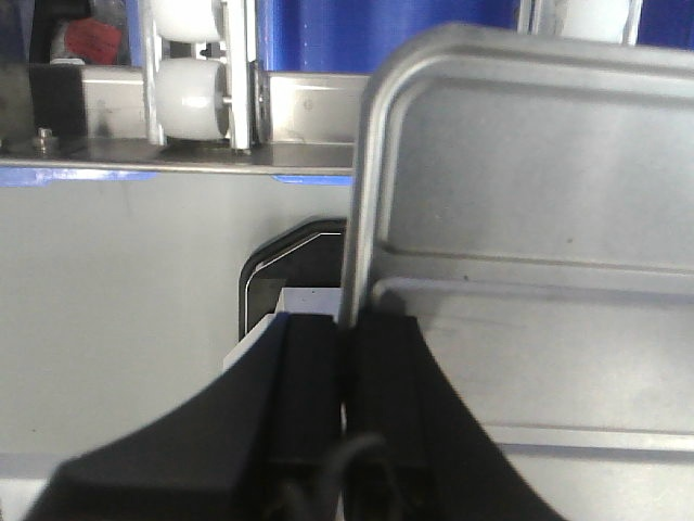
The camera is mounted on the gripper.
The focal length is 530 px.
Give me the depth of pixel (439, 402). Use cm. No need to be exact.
9 centimetres
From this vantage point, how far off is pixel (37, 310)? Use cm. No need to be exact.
105 centimetres
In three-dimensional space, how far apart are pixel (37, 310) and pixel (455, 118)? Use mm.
1124 millimetres
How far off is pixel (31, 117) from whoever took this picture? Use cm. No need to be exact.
22 centimetres
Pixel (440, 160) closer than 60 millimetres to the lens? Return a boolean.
False
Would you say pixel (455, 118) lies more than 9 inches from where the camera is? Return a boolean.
False
